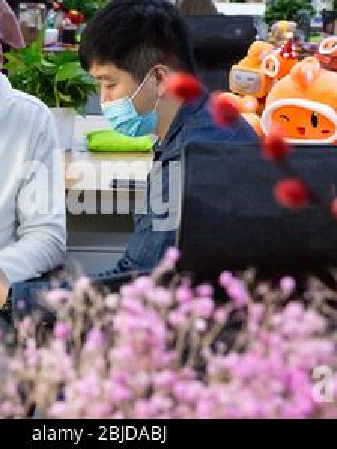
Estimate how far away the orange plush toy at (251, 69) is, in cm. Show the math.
Opposite edges: (256, 40), (256, 98)
Actual size ≈ 18.7 cm
Size in the image = 98 - 40 = 58 px
Focal length ≈ 930 px
Distance = focal length · actual size / size in the image = 930 · 18.7 / 58 = 299.8 cm
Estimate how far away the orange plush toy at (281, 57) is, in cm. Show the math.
Opposite edges: (262, 72), (295, 48)
Actual size ≈ 13.1 cm
Size in the image = √((295 - 262)² + (72 - 48)²) = 41 px
Distance = focal length · actual size / size in the image = 930 · 13.1 / 41 = 297.1 cm
